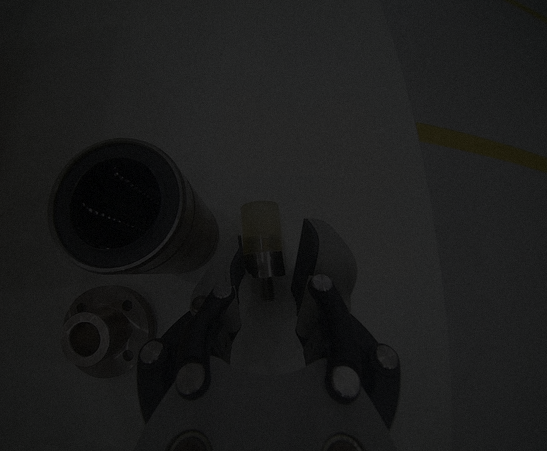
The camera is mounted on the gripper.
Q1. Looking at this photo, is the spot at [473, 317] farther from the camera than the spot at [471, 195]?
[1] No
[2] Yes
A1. [1] No

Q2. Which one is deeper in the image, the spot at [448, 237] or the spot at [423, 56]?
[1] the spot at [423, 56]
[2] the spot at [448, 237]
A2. [1] the spot at [423, 56]

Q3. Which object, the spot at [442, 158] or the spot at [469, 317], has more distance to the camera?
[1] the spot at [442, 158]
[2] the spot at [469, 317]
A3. [1] the spot at [442, 158]

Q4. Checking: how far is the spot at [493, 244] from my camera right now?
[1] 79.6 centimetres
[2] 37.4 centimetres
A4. [1] 79.6 centimetres

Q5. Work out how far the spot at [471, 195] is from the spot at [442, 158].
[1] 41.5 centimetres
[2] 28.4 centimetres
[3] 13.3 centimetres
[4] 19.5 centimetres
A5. [4] 19.5 centimetres

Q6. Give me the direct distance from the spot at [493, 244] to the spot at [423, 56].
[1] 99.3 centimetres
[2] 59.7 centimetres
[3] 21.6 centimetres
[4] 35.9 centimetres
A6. [1] 99.3 centimetres

